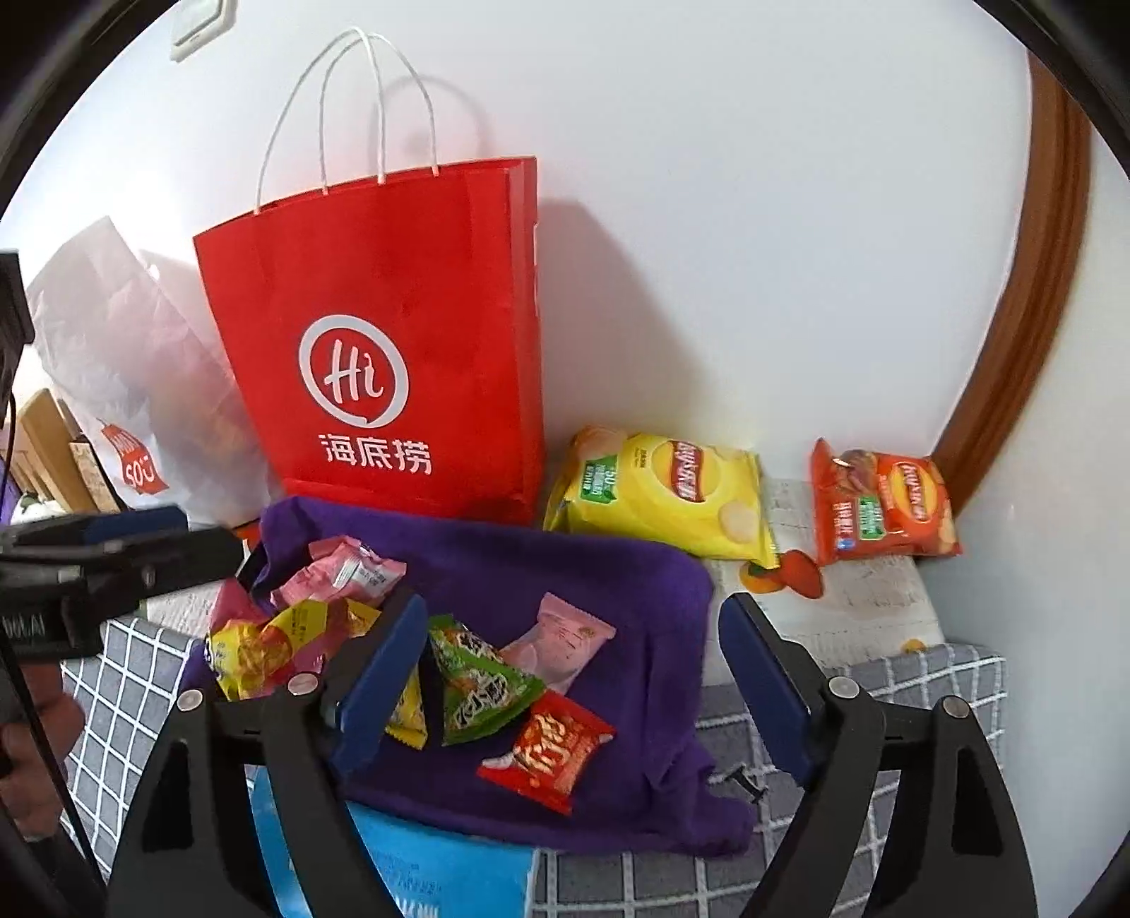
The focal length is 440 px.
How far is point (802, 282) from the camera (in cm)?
29.0
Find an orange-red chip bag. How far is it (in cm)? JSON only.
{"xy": [876, 501], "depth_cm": 33.5}
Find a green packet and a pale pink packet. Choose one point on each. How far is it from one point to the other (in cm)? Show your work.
Green packet: at (488, 693), depth ≈ 22.1 cm
Pale pink packet: at (566, 635), depth ≈ 26.6 cm
Gap across the image ≈ 4.8 cm
Depth gap = 26.6 − 22.1 = 4.5 cm
Straight-line distance = √(gap across the image² + depth gap²) = √(4.8² + 4.5²) = 6.6 cm
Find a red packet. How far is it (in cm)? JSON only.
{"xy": [563, 734], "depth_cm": 21.4}
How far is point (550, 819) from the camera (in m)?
0.181
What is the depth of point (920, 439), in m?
0.378
